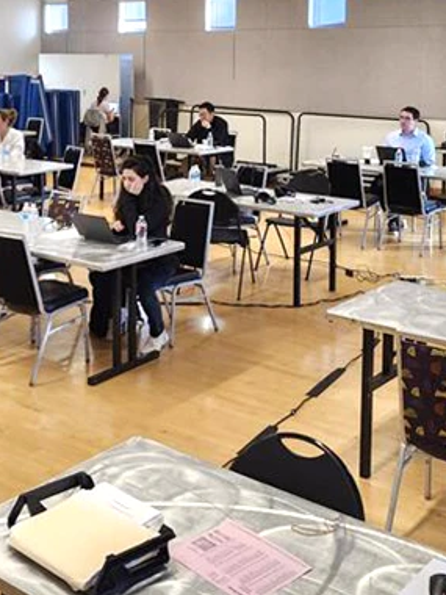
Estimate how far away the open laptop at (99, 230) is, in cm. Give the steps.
Endpoints: (72, 222), (132, 232)
Physical size: about 35.1 cm
Apparent size = sqrt((132 - 72)^2 + (232 - 222)^2) = 61 px
Focal length: about 990 px
Depth = focal length * physical size / apparent size = 990 * 35.1 / 61 = 569.7 cm
